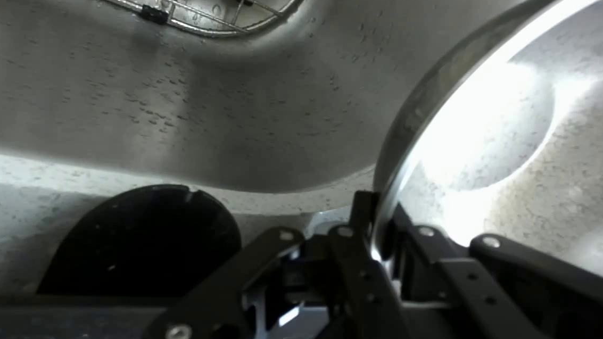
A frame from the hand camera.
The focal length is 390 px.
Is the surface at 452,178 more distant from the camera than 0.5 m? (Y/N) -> N
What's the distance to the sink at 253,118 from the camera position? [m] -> It's 0.294 m away.
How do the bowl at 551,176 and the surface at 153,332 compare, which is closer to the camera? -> The surface at 153,332 is nearer the lens.
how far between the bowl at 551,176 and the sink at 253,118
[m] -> About 0.195 m apart.
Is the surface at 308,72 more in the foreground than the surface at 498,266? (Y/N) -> N
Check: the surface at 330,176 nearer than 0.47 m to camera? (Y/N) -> Y
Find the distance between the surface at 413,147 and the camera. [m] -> Estimated at 0.122 m.
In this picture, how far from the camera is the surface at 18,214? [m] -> Maybe 0.153 m.
